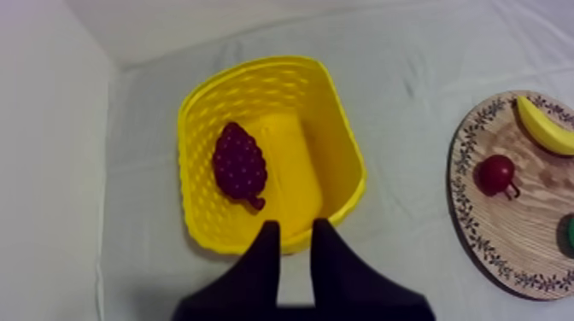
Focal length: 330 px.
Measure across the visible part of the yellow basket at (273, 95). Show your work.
Physical span ≈ 19.8 cm
Edge pixels: (180, 166), (357, 146)
Apparent span = √((357 − 180)² + (166 − 146)²) = 178 px
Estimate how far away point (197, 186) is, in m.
0.387
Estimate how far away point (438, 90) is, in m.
0.473
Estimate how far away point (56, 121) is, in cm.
41.8
